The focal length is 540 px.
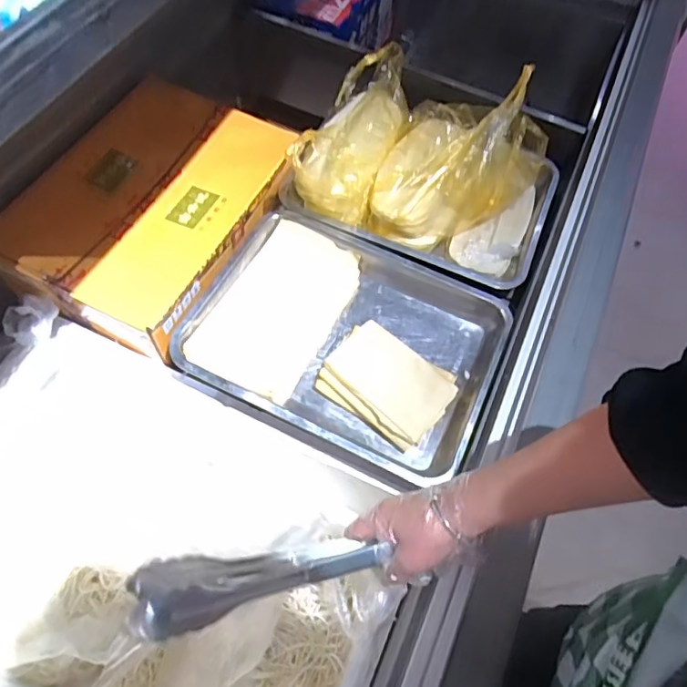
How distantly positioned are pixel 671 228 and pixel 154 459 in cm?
163.9

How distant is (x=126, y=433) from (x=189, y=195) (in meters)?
0.35

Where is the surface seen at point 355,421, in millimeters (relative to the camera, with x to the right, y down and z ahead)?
(16, 100, 701)

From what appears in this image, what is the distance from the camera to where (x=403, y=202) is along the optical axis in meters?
0.79

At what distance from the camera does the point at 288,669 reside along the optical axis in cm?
60.2

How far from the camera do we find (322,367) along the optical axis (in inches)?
28.29

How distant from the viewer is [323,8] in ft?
3.53

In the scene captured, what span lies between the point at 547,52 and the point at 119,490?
122.2 centimetres

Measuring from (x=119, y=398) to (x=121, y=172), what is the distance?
33.3cm

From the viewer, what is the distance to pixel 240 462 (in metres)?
0.77

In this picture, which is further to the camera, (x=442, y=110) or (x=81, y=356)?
(x=442, y=110)

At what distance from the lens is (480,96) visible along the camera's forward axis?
95.5cm

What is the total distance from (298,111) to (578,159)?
0.59 m

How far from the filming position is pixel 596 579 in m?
1.15

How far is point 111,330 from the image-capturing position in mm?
740

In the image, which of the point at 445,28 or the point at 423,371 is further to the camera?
the point at 445,28

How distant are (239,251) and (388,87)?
38.2cm

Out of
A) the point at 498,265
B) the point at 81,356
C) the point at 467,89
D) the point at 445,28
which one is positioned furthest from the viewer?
the point at 445,28

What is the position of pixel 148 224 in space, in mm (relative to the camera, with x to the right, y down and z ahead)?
(-270, -164, 752)

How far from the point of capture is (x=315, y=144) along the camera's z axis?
0.73 meters

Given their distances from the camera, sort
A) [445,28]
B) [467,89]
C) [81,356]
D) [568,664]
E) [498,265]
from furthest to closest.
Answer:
[445,28] > [467,89] > [498,265] > [81,356] > [568,664]

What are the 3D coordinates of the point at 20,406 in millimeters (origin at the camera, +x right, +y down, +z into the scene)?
(-413, 81, 697)

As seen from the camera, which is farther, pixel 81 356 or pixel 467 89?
pixel 467 89
